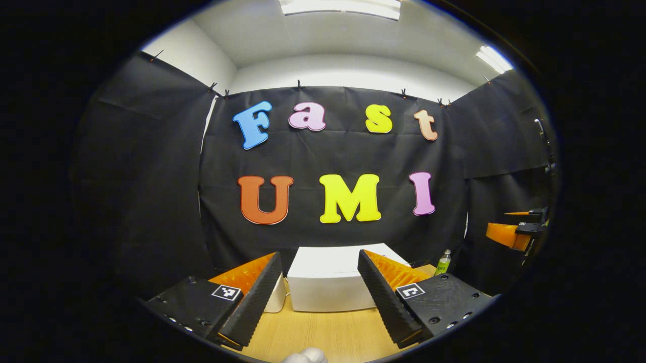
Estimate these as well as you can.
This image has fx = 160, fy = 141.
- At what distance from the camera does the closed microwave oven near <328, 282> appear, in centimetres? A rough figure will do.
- 38 centimetres
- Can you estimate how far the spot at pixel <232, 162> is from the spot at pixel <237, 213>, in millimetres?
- 314 millimetres
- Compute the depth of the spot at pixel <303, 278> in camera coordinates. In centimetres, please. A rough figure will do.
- 38 centimetres
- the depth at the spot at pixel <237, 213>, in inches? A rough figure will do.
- 30 inches
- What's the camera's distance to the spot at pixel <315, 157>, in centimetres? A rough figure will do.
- 87 centimetres
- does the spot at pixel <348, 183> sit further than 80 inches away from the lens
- nope
